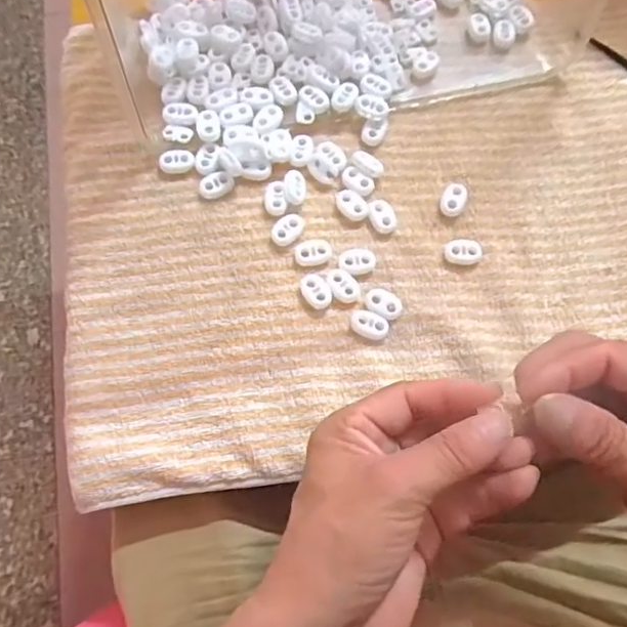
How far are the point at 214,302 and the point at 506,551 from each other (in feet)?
0.84

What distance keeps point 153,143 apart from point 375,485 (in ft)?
0.84

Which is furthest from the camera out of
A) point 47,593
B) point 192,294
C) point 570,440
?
point 47,593

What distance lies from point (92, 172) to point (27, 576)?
24.16 inches

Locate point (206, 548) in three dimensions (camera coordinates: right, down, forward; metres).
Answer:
(-0.061, 0.135, 0.327)

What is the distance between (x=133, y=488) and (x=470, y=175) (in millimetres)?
280

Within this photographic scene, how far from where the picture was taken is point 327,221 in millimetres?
362

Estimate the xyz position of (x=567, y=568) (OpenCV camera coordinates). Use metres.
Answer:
(0.163, 0.164, 0.371)

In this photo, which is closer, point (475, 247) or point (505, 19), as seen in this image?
point (475, 247)

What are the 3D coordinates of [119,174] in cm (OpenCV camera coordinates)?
(-12.5, -8.9, 36.7)

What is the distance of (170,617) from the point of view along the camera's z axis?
0.32 metres

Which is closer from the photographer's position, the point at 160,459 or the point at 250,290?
the point at 160,459

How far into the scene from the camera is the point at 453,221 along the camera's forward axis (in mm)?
366

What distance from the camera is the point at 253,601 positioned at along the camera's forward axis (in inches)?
9.12

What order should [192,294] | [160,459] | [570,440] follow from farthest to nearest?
[192,294]
[160,459]
[570,440]

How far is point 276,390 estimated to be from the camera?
12.87 inches

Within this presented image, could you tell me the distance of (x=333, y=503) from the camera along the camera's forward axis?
0.23 metres

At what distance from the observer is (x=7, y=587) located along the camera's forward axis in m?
0.73

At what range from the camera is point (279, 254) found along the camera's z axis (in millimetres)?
353

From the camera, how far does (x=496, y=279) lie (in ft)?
1.16

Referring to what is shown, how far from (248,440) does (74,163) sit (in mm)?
210

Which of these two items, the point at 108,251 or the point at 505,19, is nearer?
the point at 108,251

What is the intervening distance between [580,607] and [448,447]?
0.20 metres
